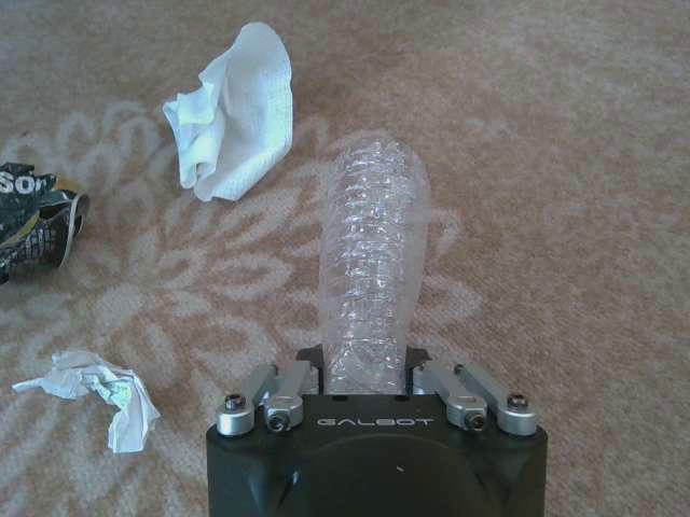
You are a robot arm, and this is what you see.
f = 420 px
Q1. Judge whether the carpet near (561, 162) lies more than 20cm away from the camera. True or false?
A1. true

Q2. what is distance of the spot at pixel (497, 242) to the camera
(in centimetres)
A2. Looks like 27.7cm.

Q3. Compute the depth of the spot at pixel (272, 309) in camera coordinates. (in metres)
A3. Close to 0.260m.

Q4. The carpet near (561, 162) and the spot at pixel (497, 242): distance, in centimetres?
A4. Close to 9.2cm.

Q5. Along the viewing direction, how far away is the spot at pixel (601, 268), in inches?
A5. I'd estimate 10.3in.

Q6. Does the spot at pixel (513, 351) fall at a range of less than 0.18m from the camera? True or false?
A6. false

